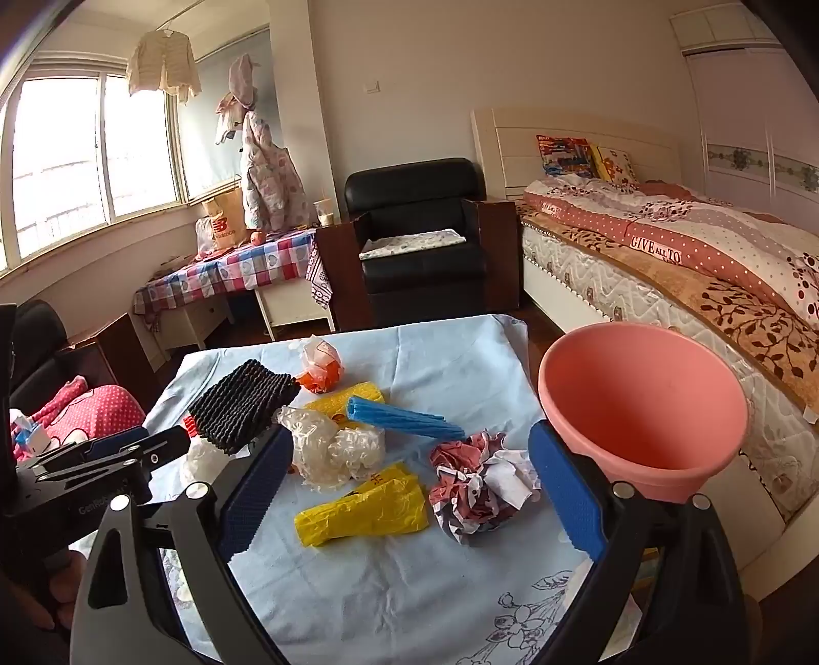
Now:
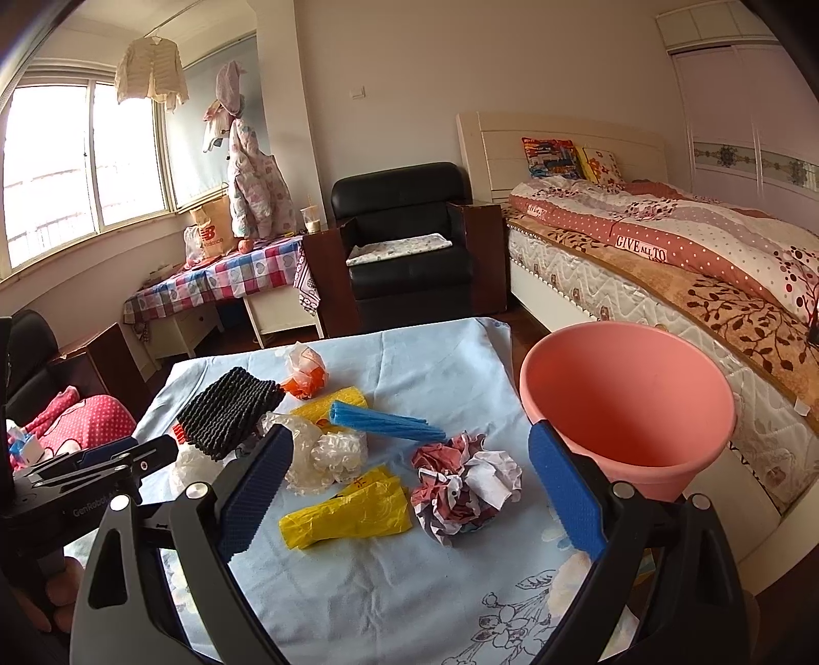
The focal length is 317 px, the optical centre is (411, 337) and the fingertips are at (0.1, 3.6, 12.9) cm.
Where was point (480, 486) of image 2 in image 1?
[499, 485]
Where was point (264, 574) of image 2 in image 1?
[276, 571]
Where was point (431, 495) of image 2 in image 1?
[450, 493]
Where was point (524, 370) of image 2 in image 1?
[542, 369]
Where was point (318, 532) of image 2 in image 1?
[333, 529]
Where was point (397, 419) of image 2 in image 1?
[416, 415]
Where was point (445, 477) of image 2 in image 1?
[464, 475]
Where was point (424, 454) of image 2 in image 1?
[442, 452]
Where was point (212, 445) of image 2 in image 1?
[225, 439]
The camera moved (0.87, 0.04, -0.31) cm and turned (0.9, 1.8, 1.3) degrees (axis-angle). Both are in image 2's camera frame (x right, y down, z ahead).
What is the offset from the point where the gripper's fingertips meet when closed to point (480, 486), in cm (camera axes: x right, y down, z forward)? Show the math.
Match in image 1: (499, 485)
Lens distortion: too large to triangulate
Estimated depth ~ 18.3 cm
Right of the camera ~ 4.4 cm
Down from the camera ~ 9.6 cm
Offset = (right, down, depth) - fingertips = (4.4, 9.6, 18.3) - (0.1, 3.6, 12.9) = (4.3, 6.0, 5.4) cm
If I closed now, would that point be between the fingertips? no
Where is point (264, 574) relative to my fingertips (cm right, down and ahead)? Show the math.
Match in image 1: (276, 571)
Lens distortion: too large to triangulate
Estimated depth ~ 16.0 cm
Right of the camera ~ -10.5 cm
Down from the camera ~ 17.0 cm
Offset = (right, down, depth) - fingertips = (-10.5, 17.0, 16.0) - (0.1, 3.6, 12.9) = (-10.6, 13.4, 3.1) cm
If I closed now, would that point be between the fingertips? no
